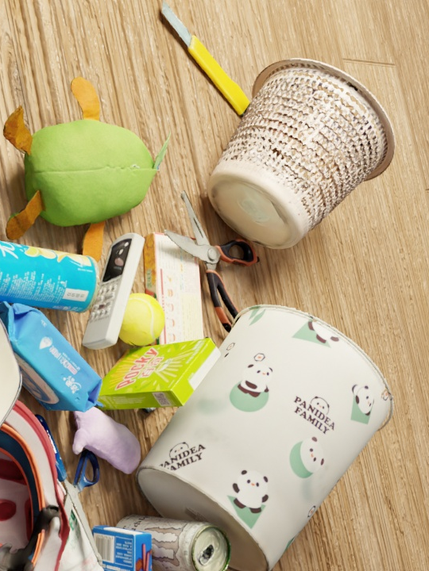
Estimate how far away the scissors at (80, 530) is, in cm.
78.4
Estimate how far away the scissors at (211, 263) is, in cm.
100.0
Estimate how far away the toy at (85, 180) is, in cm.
87.6
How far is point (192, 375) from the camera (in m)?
0.922
